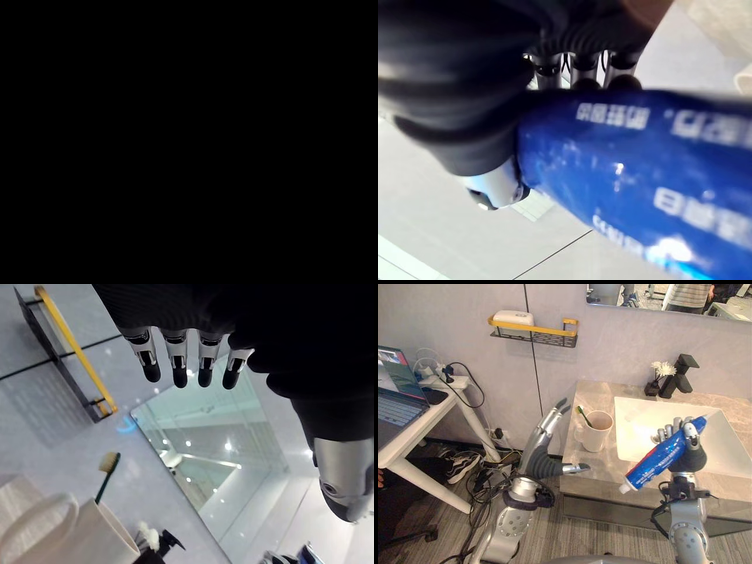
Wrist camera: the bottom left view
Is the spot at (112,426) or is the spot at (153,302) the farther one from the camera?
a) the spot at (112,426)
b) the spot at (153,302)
a)
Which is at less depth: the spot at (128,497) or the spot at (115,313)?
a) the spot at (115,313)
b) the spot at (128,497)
a)
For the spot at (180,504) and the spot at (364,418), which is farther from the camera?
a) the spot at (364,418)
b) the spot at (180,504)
b)
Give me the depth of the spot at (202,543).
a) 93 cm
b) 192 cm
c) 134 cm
a)
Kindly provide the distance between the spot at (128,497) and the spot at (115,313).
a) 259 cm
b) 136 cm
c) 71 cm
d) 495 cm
c)
